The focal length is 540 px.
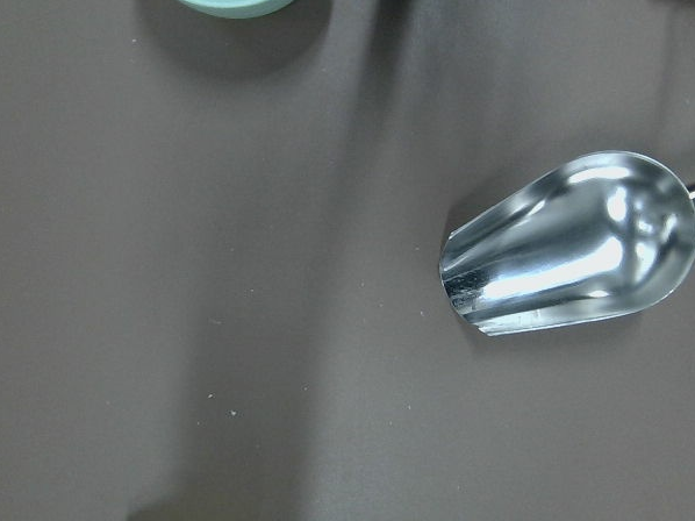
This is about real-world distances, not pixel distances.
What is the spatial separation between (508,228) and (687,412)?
17.2 centimetres

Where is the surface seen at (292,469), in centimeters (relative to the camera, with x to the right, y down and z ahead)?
(-3.7, 13.9, 35.9)

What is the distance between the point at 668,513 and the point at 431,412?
0.168m

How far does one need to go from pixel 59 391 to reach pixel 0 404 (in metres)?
0.043

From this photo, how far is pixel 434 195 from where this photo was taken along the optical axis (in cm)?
35.8

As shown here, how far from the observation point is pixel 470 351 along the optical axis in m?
0.356

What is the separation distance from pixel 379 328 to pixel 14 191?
0.267 m

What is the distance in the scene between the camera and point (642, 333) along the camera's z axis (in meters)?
0.352

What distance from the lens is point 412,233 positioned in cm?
35.8

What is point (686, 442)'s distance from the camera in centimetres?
35.0

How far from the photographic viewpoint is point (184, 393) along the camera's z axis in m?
0.362

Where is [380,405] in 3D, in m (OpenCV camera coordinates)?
(0.022, 0.096, 0.358)

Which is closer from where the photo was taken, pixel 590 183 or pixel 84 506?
pixel 590 183

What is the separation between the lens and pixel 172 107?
36.5 cm

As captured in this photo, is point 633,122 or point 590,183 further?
point 633,122

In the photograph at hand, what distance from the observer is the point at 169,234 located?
364mm

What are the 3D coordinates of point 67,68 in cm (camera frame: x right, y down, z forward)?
(-19.2, -13.2, 36.8)

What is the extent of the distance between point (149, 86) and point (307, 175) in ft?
0.407

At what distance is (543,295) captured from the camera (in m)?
0.333

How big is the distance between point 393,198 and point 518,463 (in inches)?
7.62

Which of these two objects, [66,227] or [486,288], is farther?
[66,227]
